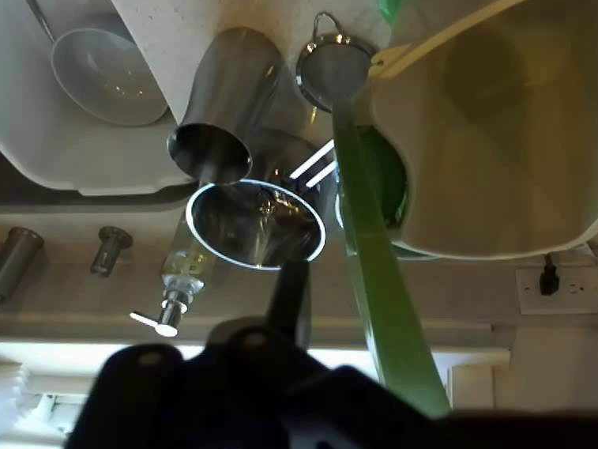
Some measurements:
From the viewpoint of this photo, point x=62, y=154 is 0.971 m away.
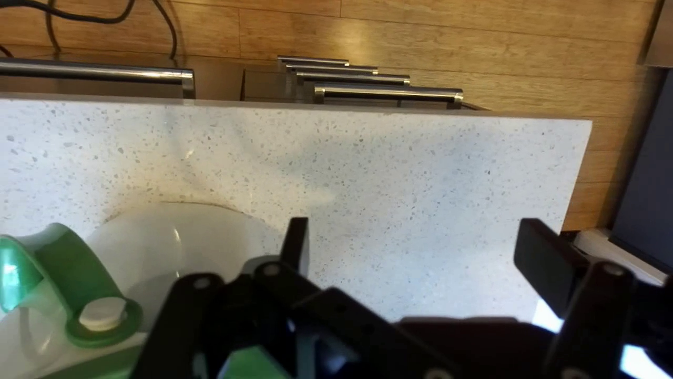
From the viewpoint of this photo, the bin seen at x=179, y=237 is 0.282 m away.
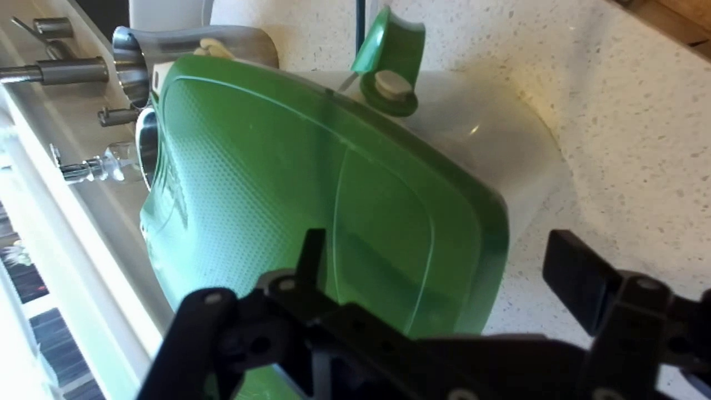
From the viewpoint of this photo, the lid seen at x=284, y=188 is 0.184 m away.
